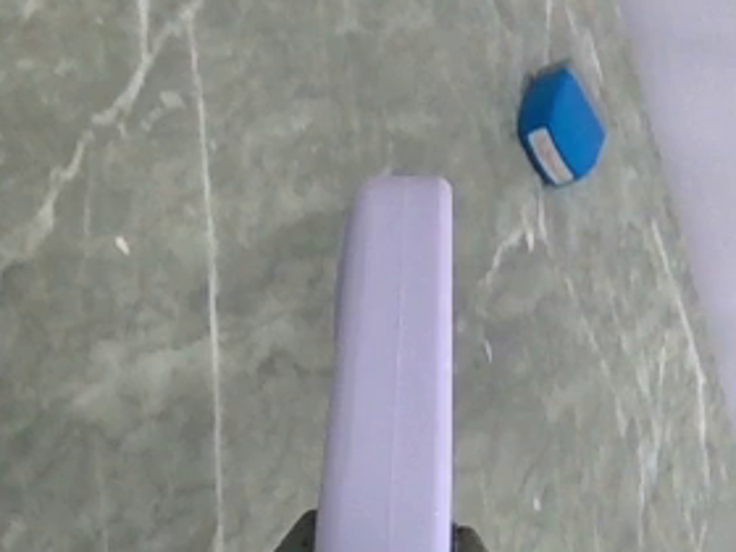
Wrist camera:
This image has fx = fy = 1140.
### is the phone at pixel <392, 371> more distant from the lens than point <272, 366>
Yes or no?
No

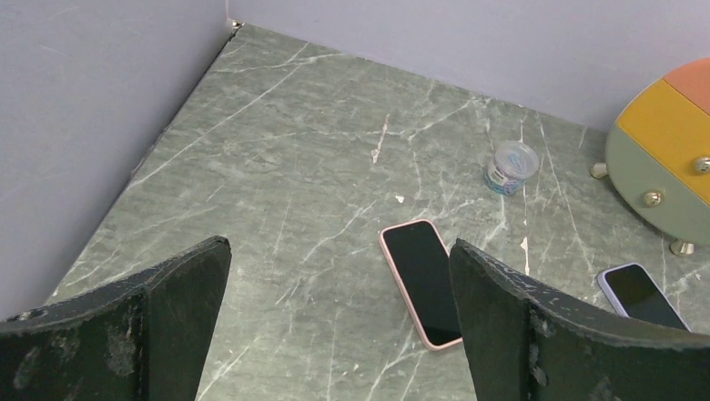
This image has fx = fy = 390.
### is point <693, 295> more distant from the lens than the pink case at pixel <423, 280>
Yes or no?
Yes

